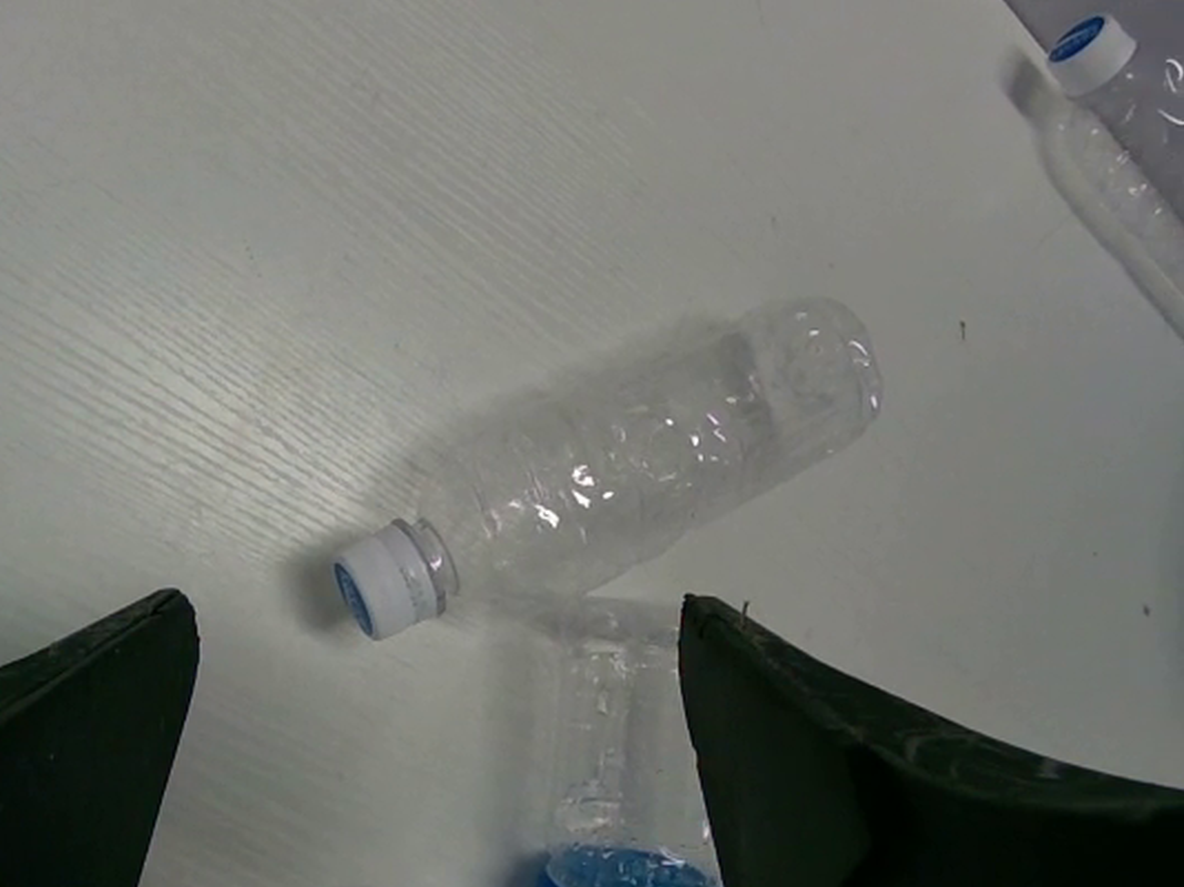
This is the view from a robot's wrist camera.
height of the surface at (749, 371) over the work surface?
0.031 metres

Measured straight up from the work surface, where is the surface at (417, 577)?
0.048 metres

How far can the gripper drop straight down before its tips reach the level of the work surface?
0.145 metres

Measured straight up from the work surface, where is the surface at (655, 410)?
0.054 metres

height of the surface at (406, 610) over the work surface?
0.045 metres

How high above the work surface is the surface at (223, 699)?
0.000 metres

